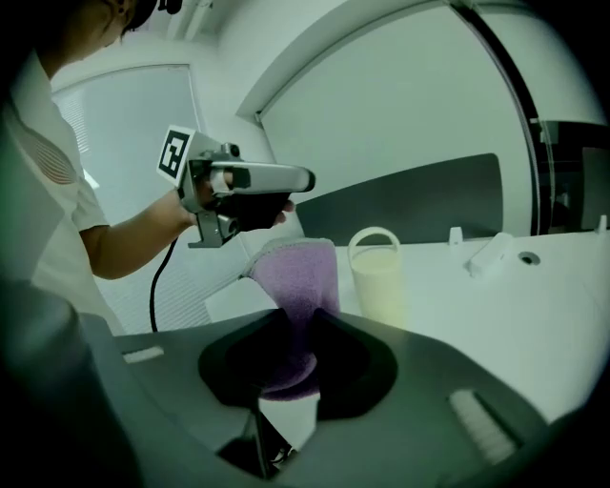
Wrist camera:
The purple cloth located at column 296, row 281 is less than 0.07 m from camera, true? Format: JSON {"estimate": false}
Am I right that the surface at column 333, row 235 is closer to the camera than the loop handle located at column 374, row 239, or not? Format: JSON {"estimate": false}
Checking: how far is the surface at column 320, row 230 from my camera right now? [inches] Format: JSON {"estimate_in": 27.8}
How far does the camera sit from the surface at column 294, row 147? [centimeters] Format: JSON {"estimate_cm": 79.3}
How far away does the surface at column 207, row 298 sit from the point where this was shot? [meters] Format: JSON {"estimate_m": 0.649}
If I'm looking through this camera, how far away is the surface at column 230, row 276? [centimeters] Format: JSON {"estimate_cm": 79.6}
